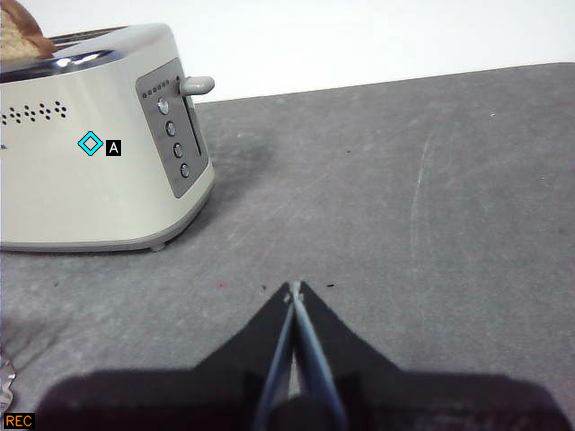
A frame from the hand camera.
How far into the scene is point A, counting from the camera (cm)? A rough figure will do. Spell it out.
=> thirty-two centimetres
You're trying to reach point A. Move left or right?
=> left
